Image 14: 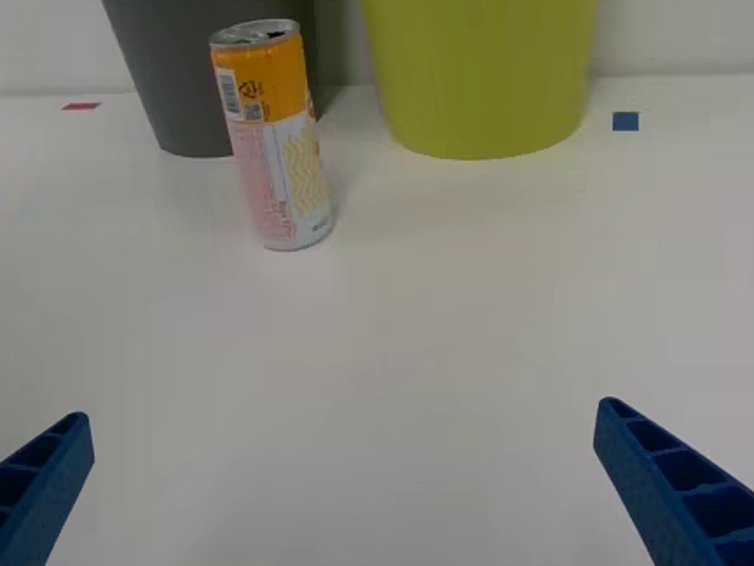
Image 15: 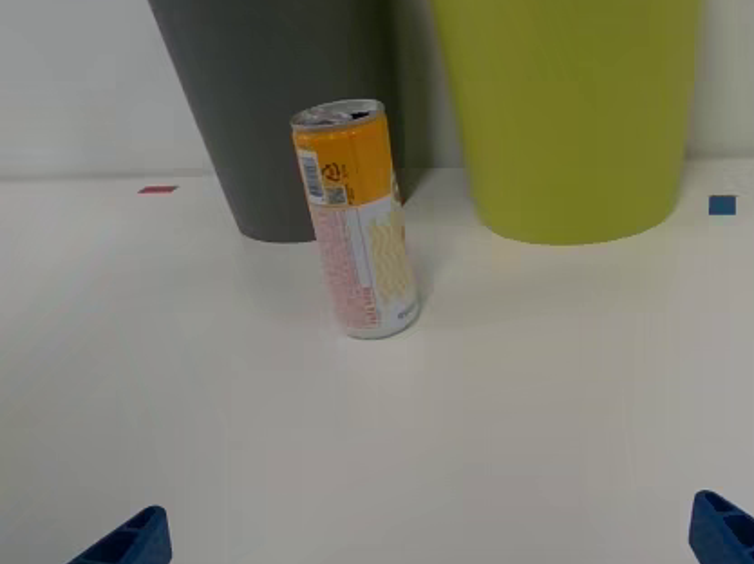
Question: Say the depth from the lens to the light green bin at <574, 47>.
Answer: 0.430 m

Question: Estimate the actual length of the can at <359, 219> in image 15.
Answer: 0.141 m

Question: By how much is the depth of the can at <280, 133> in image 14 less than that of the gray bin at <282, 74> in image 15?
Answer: 0.109 m

